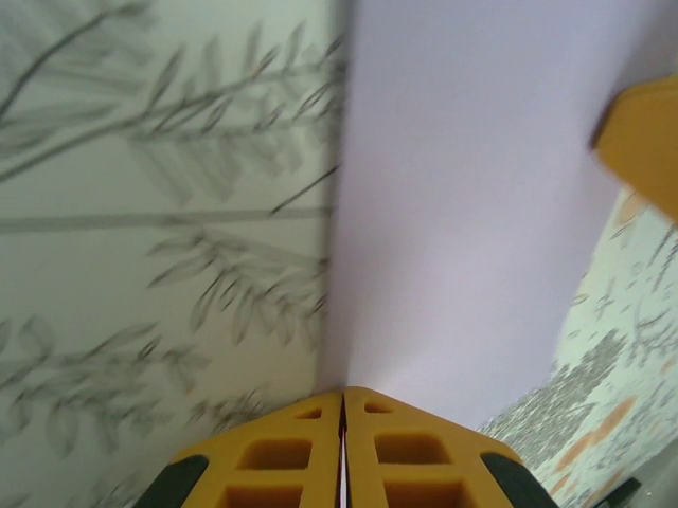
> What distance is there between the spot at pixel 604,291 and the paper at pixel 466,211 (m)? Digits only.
0.097
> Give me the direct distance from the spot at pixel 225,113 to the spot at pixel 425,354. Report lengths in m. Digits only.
0.076
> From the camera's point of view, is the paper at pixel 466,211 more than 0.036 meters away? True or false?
True.
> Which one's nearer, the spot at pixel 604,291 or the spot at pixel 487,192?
spot at pixel 487,192
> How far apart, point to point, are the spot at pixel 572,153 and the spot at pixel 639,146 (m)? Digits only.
0.013
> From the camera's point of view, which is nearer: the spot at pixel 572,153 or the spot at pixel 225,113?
spot at pixel 225,113
